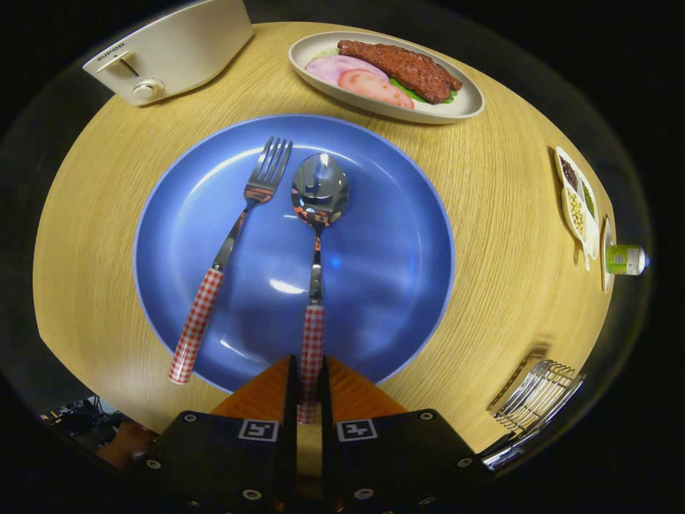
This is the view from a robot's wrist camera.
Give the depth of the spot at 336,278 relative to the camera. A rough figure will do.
6in

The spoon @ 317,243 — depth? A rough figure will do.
6in

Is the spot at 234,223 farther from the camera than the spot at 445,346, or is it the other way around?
the spot at 445,346

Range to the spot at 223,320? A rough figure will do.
5in

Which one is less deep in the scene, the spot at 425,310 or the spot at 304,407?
the spot at 304,407

